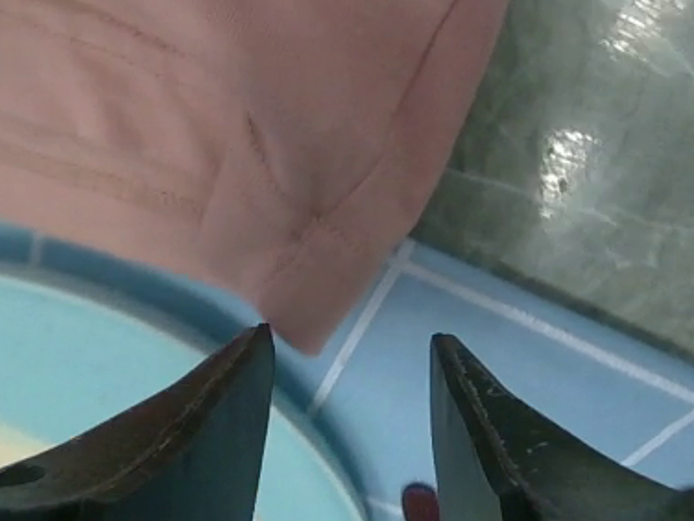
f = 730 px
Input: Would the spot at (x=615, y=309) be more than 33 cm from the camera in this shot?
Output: Nope.
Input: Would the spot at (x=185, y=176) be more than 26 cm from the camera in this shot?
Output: Nope.
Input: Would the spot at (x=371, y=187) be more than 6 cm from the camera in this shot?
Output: Yep.
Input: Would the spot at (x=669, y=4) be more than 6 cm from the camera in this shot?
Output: Yep.
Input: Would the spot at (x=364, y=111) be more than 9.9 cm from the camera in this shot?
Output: Yep.
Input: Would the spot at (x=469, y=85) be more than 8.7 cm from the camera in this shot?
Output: Yep.
